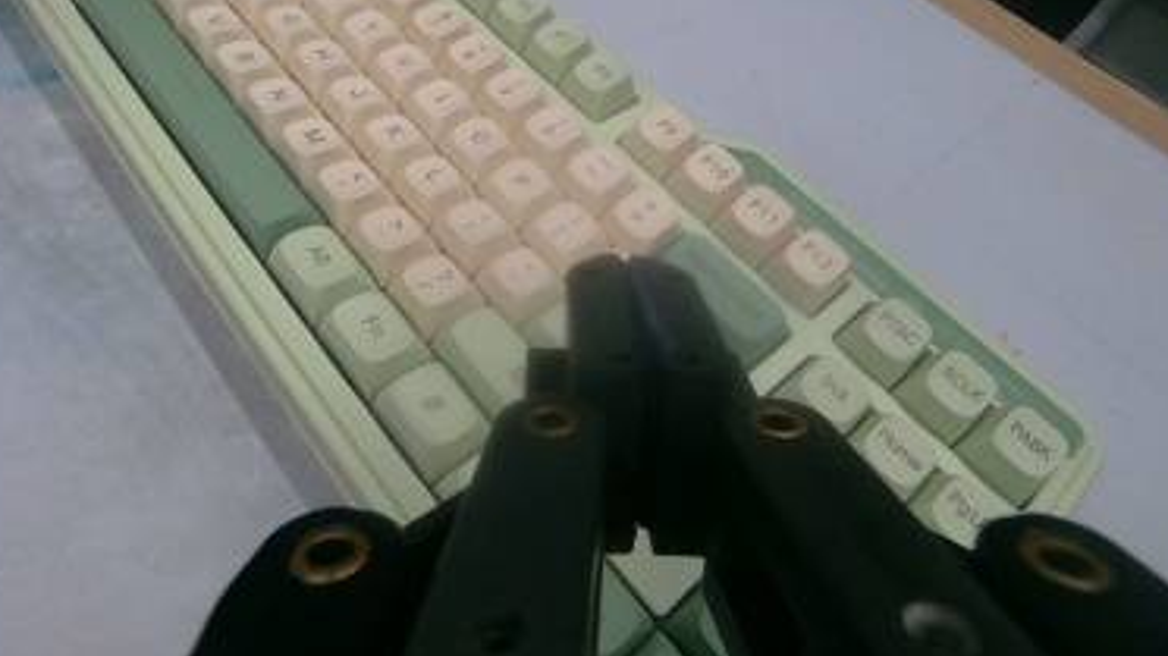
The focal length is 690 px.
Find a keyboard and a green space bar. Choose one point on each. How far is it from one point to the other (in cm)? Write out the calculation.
Keyboard: pixel (390, 139), depth ~ 18.5 cm
Green space bar: pixel (265, 205), depth ~ 16.7 cm
Offset across the image ~ 3.3 cm
Depth offset = 18.5 - 16.7 = 1.8 cm
Straight-line distance = sqrt(offset across the image**2 + depth offset**2) = sqrt(3.3**2 + 1.8**2) = 3.8 cm
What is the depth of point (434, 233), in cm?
17.6
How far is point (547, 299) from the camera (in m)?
0.166
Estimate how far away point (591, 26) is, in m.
0.290
